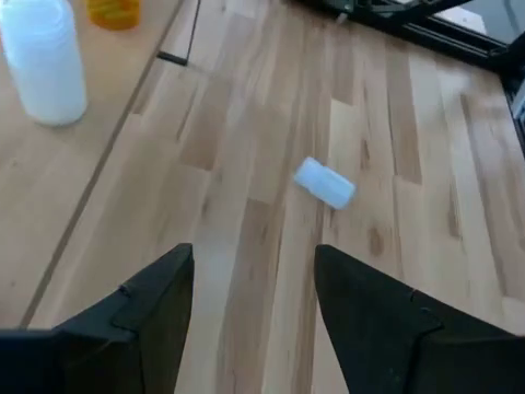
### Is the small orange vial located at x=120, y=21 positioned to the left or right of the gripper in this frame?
Left.

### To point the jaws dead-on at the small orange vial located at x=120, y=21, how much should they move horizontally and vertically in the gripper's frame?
Left by 84 mm, then up by 88 mm.

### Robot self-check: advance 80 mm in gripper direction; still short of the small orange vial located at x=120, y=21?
Yep

